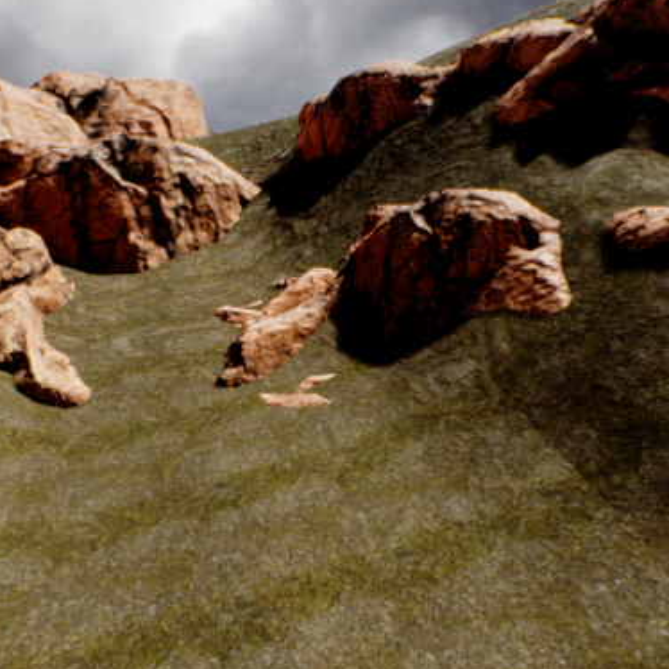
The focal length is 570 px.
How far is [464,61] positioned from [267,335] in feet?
53.2

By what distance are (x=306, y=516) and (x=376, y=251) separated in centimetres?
938

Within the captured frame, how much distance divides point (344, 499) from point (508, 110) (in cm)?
1577

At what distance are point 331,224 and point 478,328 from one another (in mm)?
10474

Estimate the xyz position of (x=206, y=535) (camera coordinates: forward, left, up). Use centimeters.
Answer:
(1124, 261, -408)

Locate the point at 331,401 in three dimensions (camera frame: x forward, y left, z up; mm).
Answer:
(14734, 107, -1758)

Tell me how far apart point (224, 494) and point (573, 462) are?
7168 millimetres

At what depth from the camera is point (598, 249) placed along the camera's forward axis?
592 inches

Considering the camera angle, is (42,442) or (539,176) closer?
(42,442)

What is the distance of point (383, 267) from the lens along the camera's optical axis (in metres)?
17.6

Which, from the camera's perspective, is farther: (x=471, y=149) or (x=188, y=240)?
(x=188, y=240)

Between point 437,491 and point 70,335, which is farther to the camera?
point 70,335

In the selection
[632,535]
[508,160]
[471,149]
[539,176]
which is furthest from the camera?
[471,149]

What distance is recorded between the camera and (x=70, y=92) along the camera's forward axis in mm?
54981

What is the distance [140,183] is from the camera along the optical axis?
1010 inches

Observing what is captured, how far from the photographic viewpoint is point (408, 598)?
31.5ft

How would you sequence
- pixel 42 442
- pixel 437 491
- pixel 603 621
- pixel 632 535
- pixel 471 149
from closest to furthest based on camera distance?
1. pixel 603 621
2. pixel 632 535
3. pixel 437 491
4. pixel 42 442
5. pixel 471 149

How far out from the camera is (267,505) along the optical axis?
38.7 ft

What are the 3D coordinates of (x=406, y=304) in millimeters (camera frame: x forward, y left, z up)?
(16027, -1952, 780)

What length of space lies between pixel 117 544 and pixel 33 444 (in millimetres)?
4357

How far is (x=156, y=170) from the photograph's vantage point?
2574cm

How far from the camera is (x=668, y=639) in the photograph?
333 inches

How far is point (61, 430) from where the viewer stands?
1468 centimetres
